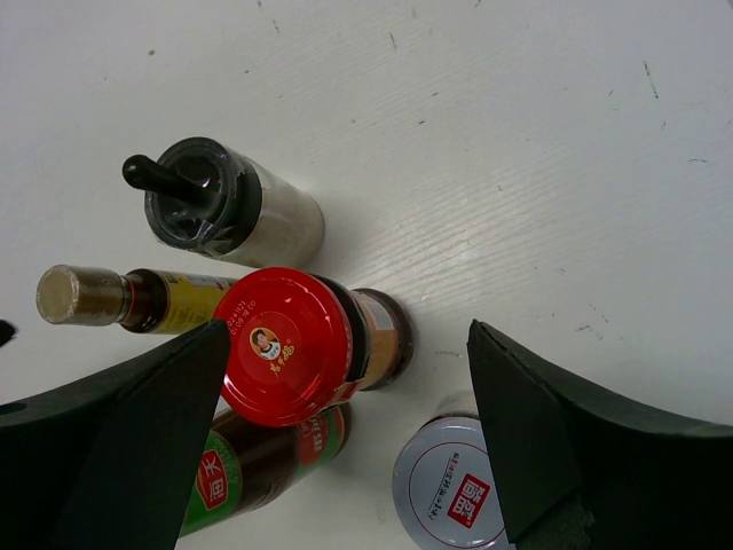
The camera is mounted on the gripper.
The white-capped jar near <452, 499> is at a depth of 0.193 meters.
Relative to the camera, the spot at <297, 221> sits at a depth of 0.291 meters.
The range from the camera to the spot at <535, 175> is 0.286 meters.
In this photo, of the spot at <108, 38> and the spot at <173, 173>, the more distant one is the spot at <108, 38>.
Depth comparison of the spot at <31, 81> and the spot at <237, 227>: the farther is the spot at <31, 81>.
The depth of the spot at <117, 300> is 0.220 meters.
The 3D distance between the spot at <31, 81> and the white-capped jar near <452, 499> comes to 0.545 meters.
